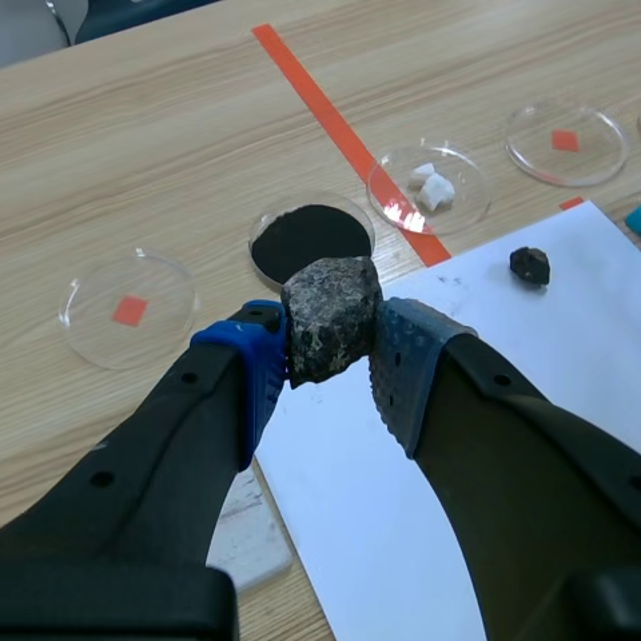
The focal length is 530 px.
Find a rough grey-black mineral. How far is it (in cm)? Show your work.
Position in the image: (331, 299)
Edge pixels: (328, 258), (339, 372)
Span in the image = sqrt((339 - 328)^2 + (372 - 258)^2) = 115 px
Physical span ≈ 3.3 cm
Depth = focal length * physical span / span in the image = 530 * 3.3 / 115 = 15.2 cm
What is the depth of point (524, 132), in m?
0.408
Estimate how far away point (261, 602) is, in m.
0.251
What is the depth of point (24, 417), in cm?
30.7
